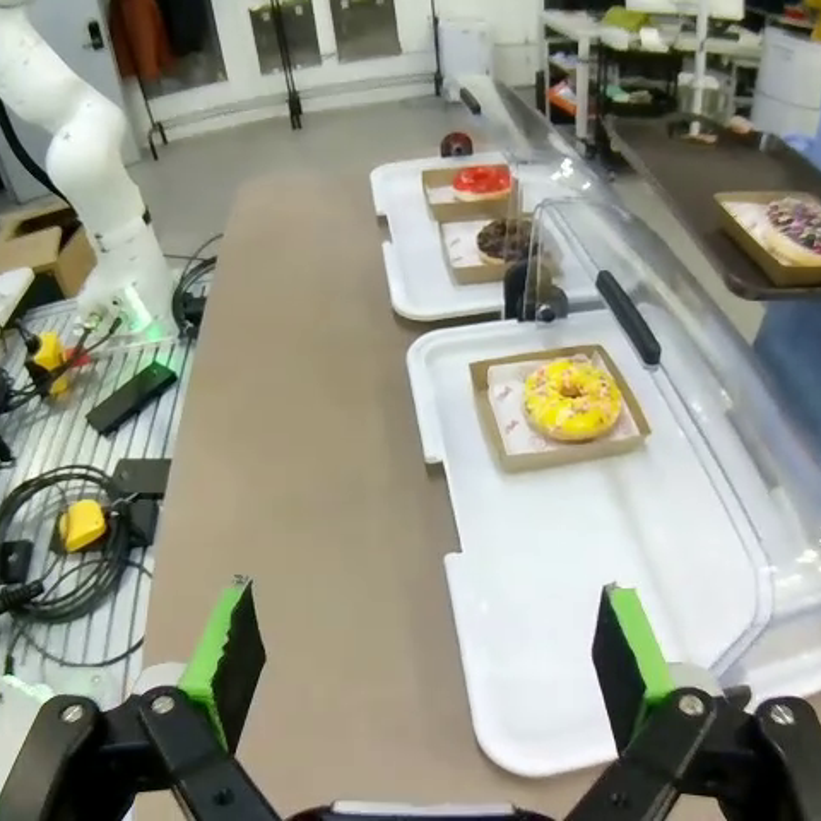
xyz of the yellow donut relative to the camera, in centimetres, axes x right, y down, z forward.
(17.2, -2.8, 58.6)
